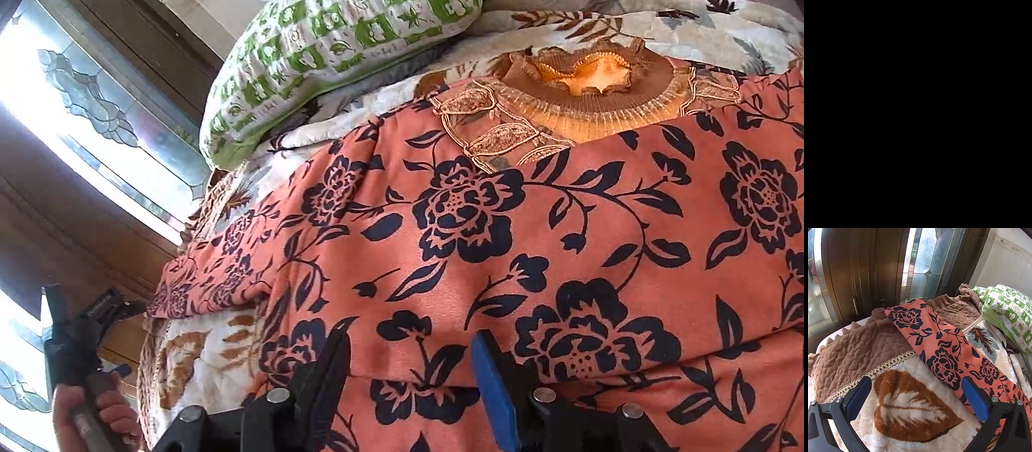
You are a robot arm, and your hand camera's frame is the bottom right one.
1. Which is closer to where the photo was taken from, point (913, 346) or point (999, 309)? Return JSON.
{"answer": "point (913, 346)"}
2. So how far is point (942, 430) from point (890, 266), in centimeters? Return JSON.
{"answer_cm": 63.5}
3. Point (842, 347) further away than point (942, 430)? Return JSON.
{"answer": true}
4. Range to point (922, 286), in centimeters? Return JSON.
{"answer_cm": 64.9}
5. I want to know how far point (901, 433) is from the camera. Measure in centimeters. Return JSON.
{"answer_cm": 10.8}
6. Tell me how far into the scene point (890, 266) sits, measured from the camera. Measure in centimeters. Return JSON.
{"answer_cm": 42.8}
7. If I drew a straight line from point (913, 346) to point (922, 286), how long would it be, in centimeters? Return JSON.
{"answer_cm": 59.1}
